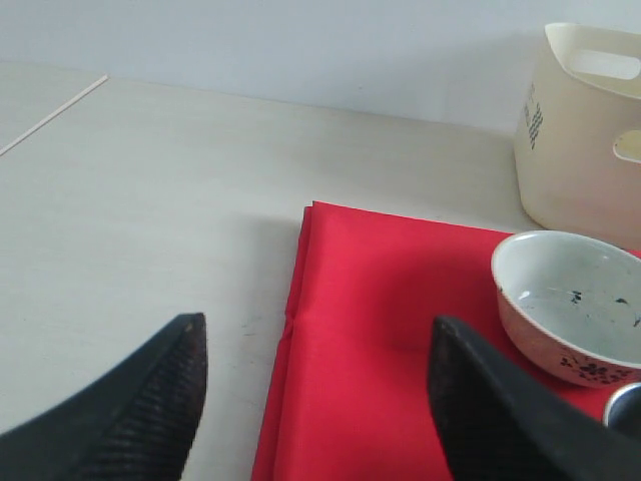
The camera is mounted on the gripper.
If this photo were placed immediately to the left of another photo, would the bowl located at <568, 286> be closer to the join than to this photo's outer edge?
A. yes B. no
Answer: A. yes
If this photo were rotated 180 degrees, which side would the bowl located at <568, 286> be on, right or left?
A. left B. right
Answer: A. left
